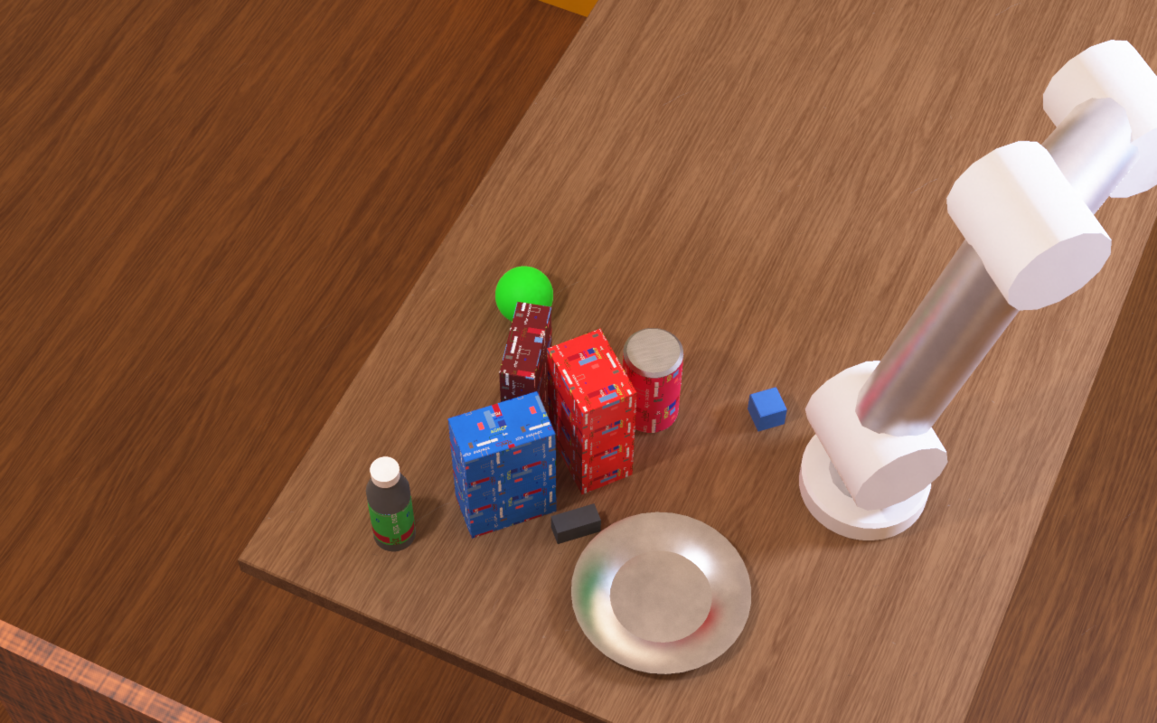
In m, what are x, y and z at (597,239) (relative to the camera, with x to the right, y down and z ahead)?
(0.023, -0.148, 2.300)

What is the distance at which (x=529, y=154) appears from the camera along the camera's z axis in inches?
93.51

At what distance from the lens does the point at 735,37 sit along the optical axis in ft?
8.166

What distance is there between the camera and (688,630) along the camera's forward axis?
78.93 inches

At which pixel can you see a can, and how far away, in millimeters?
(654, 377), 2047 millimeters

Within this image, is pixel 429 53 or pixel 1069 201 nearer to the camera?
pixel 1069 201

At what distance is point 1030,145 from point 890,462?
1.189ft

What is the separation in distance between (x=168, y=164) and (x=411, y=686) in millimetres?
1169

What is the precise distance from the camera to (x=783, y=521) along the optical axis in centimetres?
208.3

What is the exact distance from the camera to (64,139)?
356.9 cm

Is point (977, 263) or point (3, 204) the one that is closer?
point (977, 263)

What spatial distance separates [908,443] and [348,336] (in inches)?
61.48

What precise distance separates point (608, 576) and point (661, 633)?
0.285 ft

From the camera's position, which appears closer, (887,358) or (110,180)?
(887,358)

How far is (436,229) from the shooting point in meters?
3.454

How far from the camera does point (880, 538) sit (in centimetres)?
206.4

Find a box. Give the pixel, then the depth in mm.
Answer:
(591,410), 1964 mm

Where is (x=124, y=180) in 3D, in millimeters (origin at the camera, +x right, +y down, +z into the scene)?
(-844, -337, 3515)

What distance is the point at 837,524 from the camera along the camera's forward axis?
205.6 centimetres
